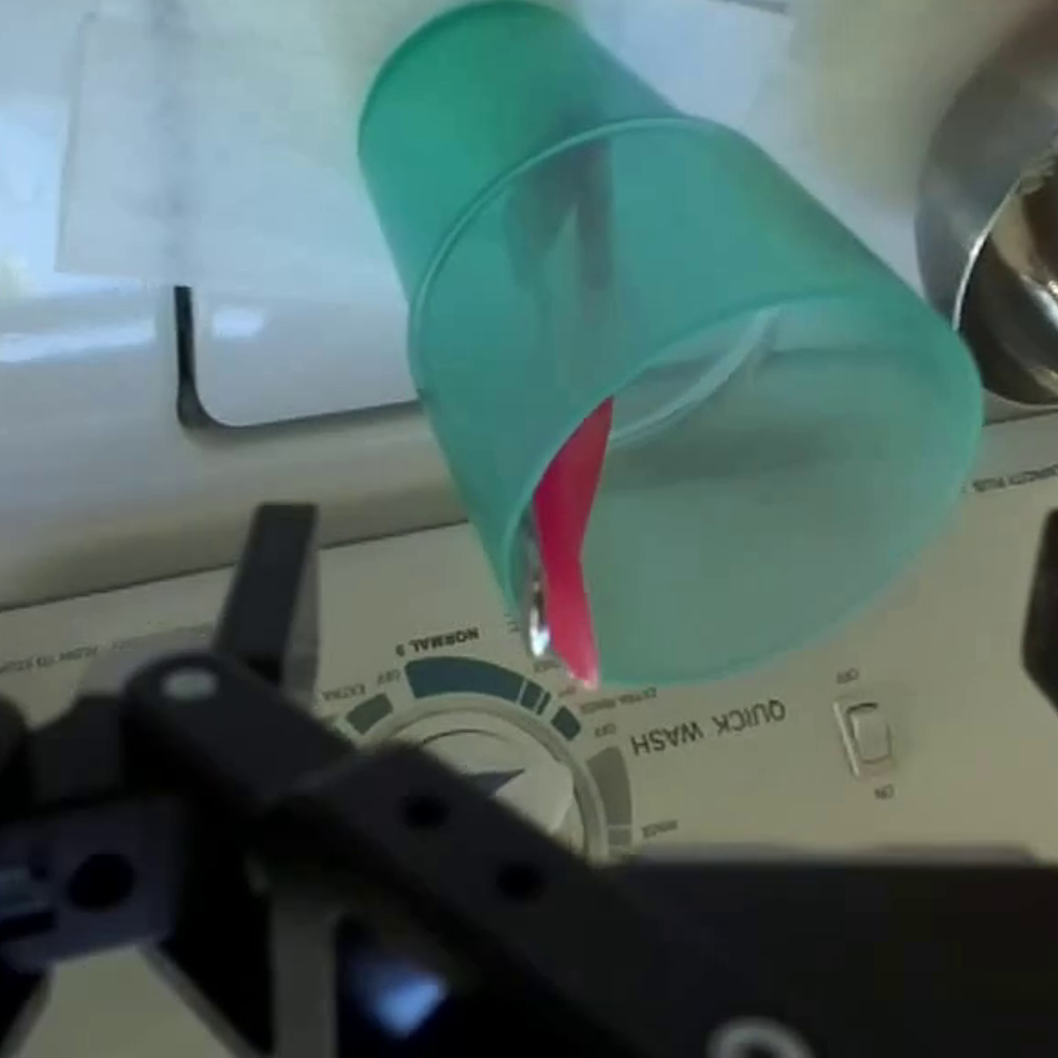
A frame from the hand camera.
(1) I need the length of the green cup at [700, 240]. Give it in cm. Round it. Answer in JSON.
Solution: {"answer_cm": 15}
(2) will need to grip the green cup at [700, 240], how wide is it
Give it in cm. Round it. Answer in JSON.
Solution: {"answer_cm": 8}
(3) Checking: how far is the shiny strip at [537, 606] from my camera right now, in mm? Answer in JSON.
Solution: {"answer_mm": 206}
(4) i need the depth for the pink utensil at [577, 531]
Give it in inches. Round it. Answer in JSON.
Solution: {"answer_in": 9}
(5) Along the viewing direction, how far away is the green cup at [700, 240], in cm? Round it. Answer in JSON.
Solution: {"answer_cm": 21}
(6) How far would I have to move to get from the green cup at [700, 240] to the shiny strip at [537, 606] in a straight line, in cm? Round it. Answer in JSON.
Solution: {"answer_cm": 6}
